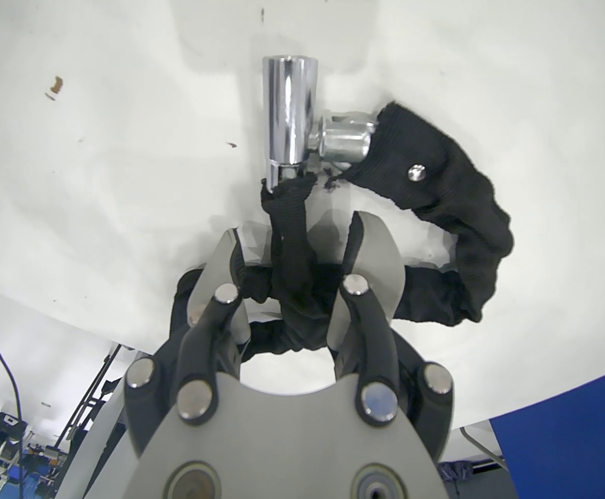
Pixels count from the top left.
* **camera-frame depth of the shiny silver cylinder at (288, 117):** 8.2 centimeters
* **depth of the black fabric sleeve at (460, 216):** 10.4 centimeters
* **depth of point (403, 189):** 10.3 centimeters
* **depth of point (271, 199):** 10.3 centimeters
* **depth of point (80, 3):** 7.1 centimeters
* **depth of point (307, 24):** 7.6 centimeters
